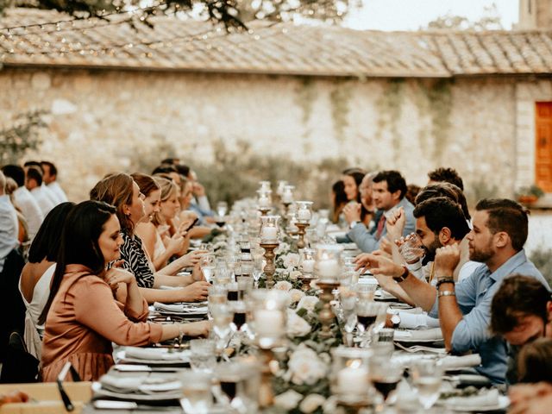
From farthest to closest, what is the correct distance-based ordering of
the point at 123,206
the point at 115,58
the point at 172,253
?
the point at 115,58
the point at 172,253
the point at 123,206

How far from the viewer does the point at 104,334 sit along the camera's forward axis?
3.47 metres

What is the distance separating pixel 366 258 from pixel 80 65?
32.8 ft

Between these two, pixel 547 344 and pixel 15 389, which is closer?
pixel 547 344

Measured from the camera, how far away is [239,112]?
14.2 meters

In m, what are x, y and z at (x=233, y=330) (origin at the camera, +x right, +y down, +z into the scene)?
(-0.15, 0.43, 3.27)

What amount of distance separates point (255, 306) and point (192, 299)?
181cm

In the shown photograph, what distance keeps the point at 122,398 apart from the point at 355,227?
180 inches

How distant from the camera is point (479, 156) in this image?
15.2 meters

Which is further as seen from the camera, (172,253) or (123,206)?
(172,253)

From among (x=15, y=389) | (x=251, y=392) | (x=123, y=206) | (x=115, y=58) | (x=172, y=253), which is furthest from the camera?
(x=115, y=58)

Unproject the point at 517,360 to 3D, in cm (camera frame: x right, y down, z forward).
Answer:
(67, 43, 261)

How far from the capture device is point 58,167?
13.7 metres

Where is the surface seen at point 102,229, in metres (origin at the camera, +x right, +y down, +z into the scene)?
(-0.67, 0.09, 3.64)

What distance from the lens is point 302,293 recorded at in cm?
408

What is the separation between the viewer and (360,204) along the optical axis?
25.8 ft

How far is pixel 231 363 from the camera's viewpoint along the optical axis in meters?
2.90

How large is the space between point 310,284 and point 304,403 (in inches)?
80.6

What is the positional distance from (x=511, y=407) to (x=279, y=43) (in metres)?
13.1

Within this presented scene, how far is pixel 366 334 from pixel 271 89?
1126cm

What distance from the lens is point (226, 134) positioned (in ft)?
46.5

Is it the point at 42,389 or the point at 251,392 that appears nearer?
the point at 251,392

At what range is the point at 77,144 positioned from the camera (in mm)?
13766
